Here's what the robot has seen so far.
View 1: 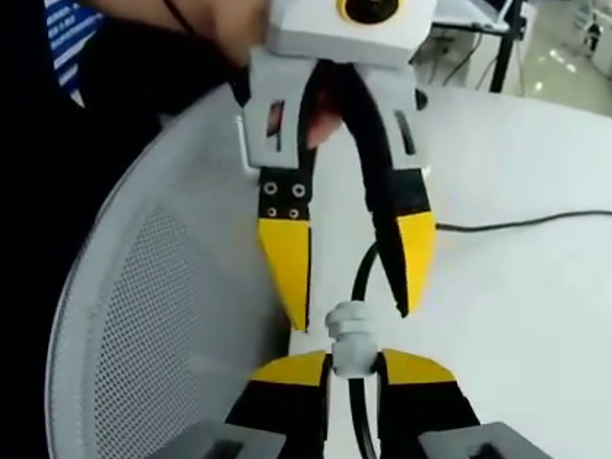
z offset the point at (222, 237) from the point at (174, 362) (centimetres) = 7.0
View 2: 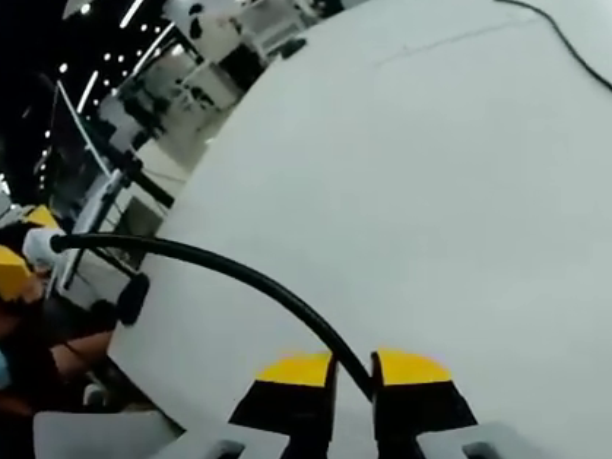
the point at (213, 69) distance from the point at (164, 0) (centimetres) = 257.1
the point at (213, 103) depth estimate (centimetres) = 406.6
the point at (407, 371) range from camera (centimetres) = 8.4
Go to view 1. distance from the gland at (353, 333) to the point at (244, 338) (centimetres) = 19.3
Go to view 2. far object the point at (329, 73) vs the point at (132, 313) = point at (329, 73)
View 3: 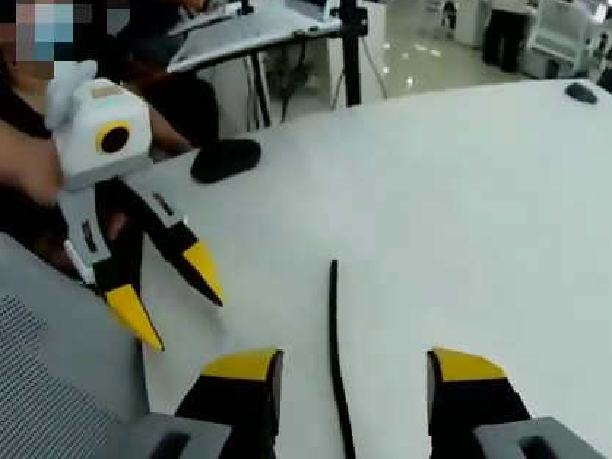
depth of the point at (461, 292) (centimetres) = 24.5
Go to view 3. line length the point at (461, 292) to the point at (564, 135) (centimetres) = 41.5
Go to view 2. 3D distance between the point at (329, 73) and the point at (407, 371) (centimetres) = 59.8
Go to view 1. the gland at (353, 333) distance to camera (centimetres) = 11.7
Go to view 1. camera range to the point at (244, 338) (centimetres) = 28.2
